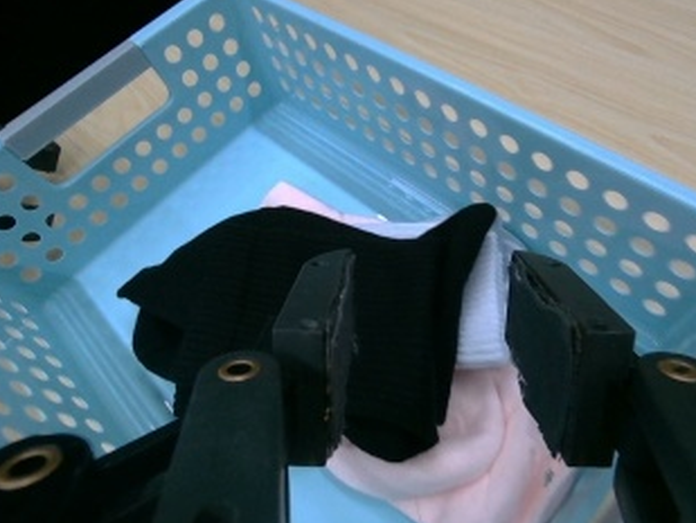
In this image, is pixel 156,228 over 55 cm away from the camera? Yes or no?
Answer:
no
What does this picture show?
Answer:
A black gripper reaches into a light blue plastic basket holding black, white and pink fabric items, with a light wood-look surface behind it.
Pixel 503,472 vs pixel 548,420: is the first one nearer the camera? Yes or no?
Answer:
no
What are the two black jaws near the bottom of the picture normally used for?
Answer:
Gripping and picking things up
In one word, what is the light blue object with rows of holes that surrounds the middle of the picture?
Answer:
Basket
Which has the lower depth value, pixel 226,147 or pixel 422,483? Answer in a sentence.
Answer:
Between pixel 226,147 and pixel 422,483, the one more in the foreground is pixel 422,483.
Find the depth of the black sock at 386,316. Answer in a sentence.
Answer:
From where the picture was taken, the black sock at 386,316 is about 19.5 cm away.
